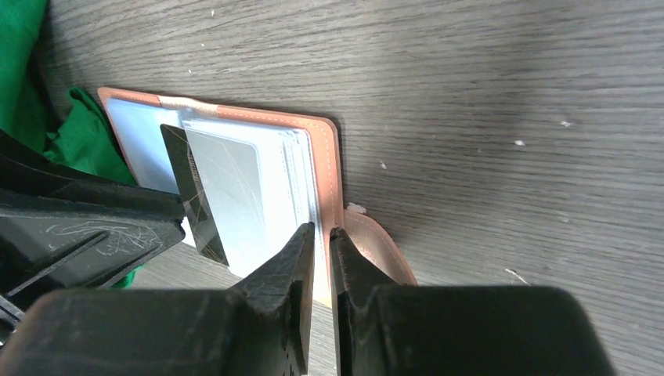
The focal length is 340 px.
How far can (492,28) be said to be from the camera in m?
0.086

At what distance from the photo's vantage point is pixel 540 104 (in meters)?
0.089

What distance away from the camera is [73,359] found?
0.098 feet

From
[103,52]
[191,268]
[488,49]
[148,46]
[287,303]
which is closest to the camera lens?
[287,303]

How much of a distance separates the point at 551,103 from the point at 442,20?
0.118ft

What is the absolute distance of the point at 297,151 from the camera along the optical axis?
13.4 centimetres

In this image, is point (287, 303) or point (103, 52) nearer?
point (287, 303)

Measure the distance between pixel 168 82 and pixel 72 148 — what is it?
5.36 inches

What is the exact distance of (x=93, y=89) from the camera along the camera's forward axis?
0.206 meters

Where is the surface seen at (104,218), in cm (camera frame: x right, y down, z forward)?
(-10.7, 1.3, 16.1)

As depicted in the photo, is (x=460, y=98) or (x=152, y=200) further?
(x=152, y=200)

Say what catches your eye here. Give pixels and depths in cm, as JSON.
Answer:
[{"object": "dark card", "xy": [190, 192], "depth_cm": 17.9}]

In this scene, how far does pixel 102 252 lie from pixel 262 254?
0.271 feet

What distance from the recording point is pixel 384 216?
136 millimetres

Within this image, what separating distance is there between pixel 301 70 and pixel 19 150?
0.168 metres

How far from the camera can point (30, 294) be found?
166 millimetres

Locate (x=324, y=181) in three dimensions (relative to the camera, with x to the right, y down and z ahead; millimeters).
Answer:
(-1, -4, 137)

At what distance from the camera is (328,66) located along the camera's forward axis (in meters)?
0.116
